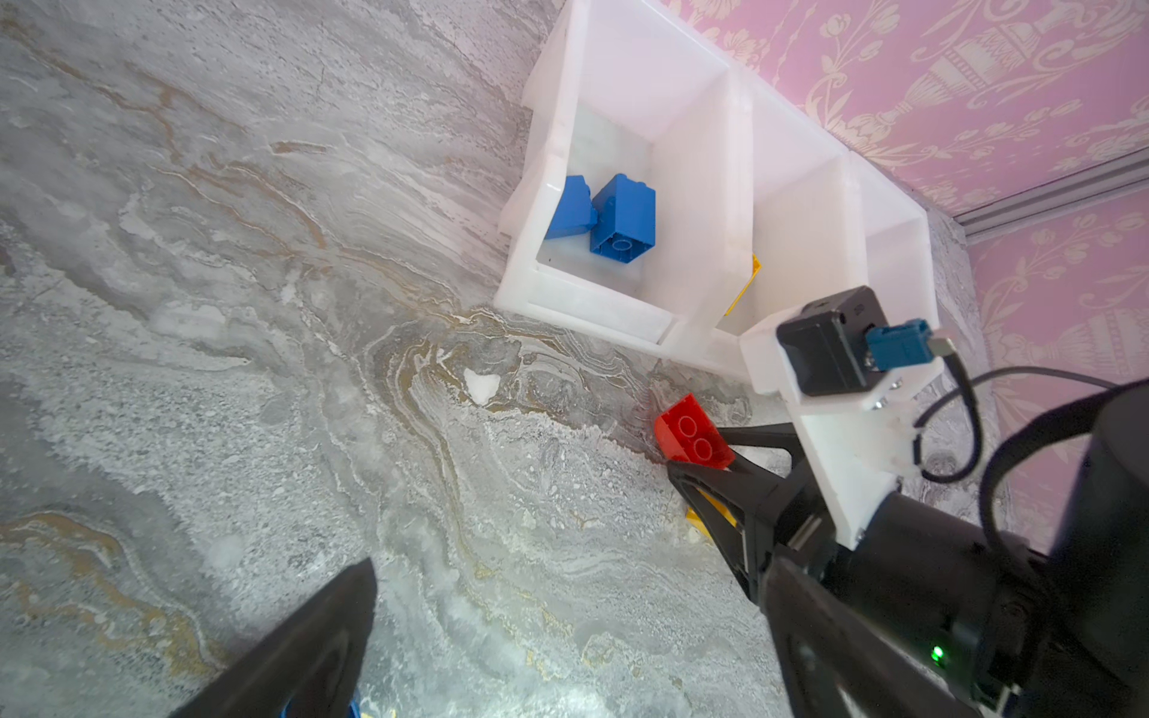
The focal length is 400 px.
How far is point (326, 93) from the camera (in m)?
0.217
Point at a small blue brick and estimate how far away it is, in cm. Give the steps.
Position in the image: (624, 203)
Opposite edges: (598, 216), (655, 220)
Apparent size = √((655 − 598)² + (220 − 216)²) = 57 px
Real size ≈ 3.7 cm
Distance = focal length × real size ÷ apparent size = 400 × 3.7 ÷ 57 = 26.0 cm
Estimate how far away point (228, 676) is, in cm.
6.2
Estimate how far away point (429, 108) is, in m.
0.243
